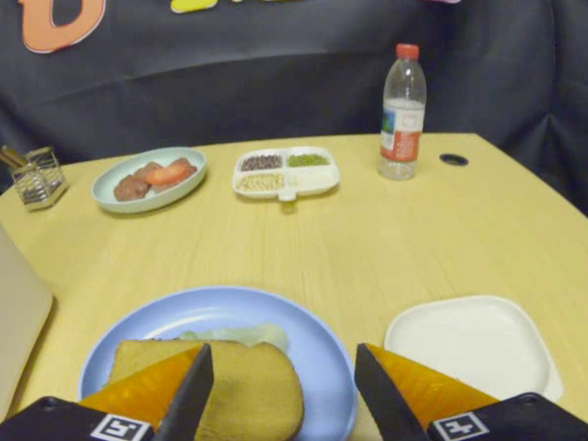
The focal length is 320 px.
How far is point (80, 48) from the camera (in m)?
0.571
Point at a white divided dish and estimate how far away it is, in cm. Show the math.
Location: (286, 172)
Edges: (233, 178), (338, 171)
Apparent size = sqrt((338 - 233)^2 + (178 - 171)^2) = 105 px
Physical size: about 16.3 cm
Depth = focal length * physical size / apparent size = 320 * 16.3 / 105 = 49.7 cm
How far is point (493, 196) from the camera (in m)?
0.421
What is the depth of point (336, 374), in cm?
19.4
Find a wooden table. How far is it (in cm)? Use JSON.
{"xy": [343, 245], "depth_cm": 35.5}
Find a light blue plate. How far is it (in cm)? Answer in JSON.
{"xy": [323, 365], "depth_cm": 20.3}
